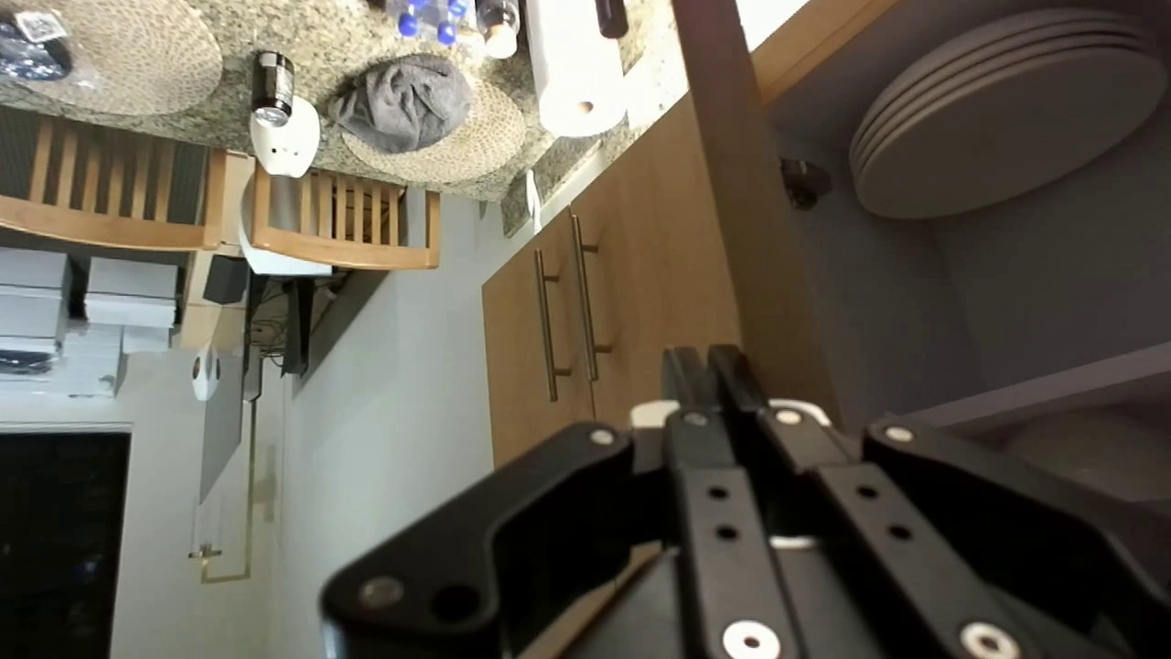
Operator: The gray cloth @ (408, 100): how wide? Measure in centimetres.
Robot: Around 18.6 cm, I'd say.
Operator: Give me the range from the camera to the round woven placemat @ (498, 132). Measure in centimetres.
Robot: I'd estimate 144.5 cm.
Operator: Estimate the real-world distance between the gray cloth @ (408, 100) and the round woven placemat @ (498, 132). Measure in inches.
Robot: Close to 9.6 in.
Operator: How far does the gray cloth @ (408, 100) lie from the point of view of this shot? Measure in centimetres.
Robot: I'd say 124.4 cm.
